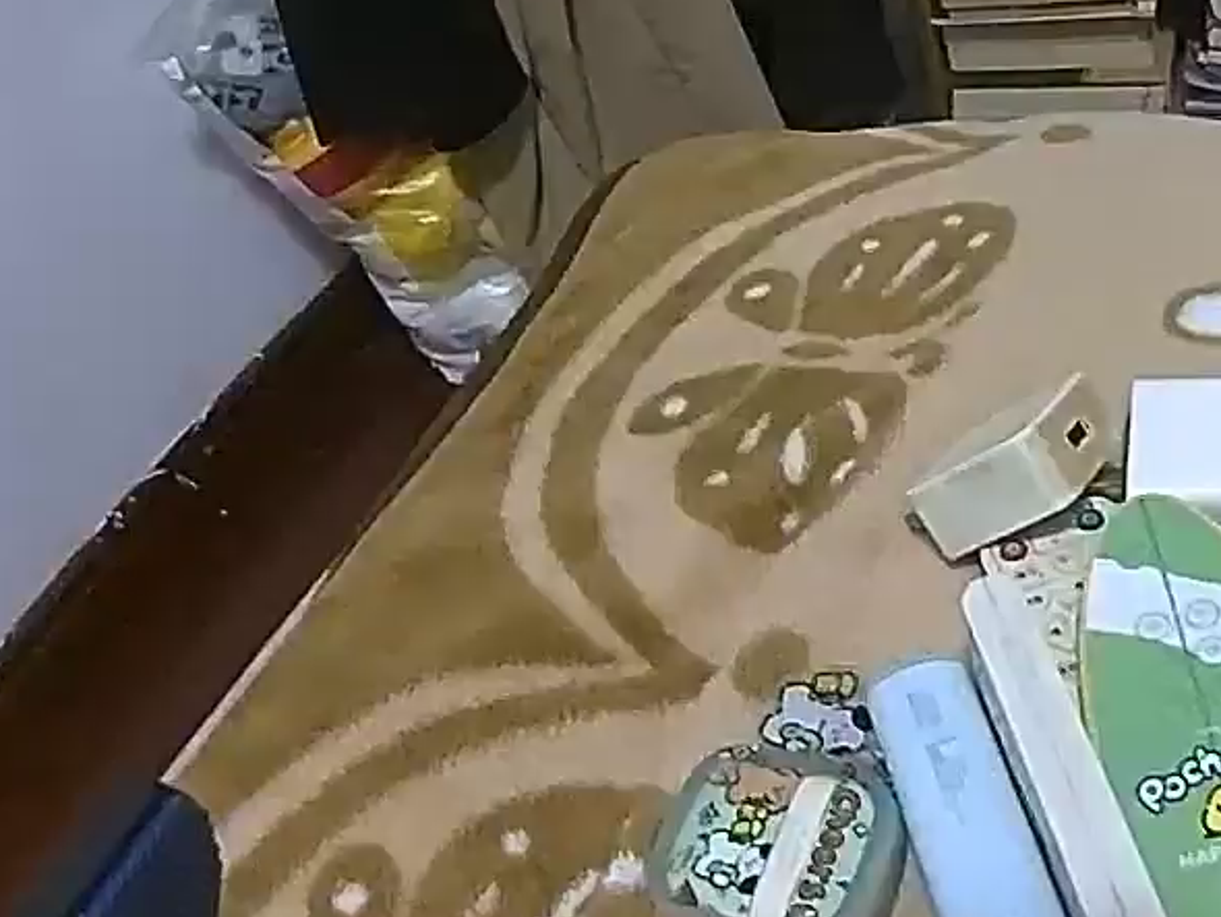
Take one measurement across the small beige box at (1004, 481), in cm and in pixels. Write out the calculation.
True size ~ 5.9 cm
Edges: (921, 531), (1099, 425)
Size in pixels = sqrt((1099 - 921)**2 + (531 - 425)**2) = 207 px
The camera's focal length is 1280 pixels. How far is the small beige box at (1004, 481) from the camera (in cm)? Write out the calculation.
Depth = focal length * true size / size in pixels = 1280 * 5.9 / 207 = 36.5 cm
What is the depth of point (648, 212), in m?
0.62
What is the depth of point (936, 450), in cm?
40.8
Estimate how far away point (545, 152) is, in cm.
116.7
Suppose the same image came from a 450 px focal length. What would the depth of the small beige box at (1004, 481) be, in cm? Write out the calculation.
Depth = focal length * true size / size in pixels = 450 * 5.9 / 207 = 12.8 cm
